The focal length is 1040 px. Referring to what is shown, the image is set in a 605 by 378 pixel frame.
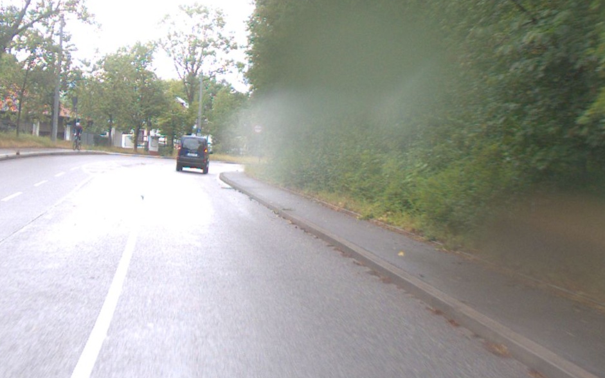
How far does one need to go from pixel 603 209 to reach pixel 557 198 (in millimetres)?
620

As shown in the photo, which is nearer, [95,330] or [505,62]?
[95,330]

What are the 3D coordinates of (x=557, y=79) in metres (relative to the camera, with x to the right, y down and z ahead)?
(3.03, -1.25, 12.46)

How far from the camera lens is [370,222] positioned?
757 inches

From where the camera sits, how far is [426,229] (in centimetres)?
1663

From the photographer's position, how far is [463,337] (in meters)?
8.50

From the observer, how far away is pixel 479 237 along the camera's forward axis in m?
14.5

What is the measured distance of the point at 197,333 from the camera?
8241 mm

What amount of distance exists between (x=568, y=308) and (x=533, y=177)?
4.44 m

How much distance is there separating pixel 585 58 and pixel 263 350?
4945 millimetres

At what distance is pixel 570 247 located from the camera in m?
13.3

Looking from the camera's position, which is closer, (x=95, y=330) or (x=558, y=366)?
(x=558, y=366)

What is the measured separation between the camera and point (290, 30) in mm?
38953

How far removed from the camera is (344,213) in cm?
2201

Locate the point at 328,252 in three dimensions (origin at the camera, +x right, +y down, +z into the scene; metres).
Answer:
(0.36, 0.85, 14.69)

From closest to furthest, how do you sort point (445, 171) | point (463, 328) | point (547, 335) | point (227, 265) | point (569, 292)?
point (547, 335), point (463, 328), point (569, 292), point (227, 265), point (445, 171)

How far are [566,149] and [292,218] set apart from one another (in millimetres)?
9305

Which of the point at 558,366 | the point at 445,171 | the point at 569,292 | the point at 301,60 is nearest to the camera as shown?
the point at 558,366

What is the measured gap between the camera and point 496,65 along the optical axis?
13344mm

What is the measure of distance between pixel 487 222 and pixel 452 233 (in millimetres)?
882

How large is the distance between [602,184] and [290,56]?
26.6m

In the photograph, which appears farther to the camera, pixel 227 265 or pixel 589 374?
pixel 227 265

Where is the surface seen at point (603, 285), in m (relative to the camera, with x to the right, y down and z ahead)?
(2.88, 0.88, 10.16)
